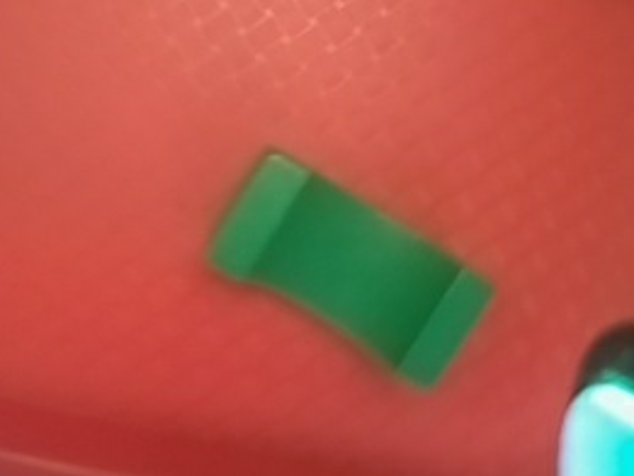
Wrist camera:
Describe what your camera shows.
A green block-like piece with a curved middle section lies on a textured red surface, with part of a shiny turquoise and dark object at the lower right edge.
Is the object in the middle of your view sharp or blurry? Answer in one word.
Blurry
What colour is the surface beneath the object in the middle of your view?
Red
How far does the camera sit from the point at 346,35?
The point at 346,35 sits about 204 millimetres away.
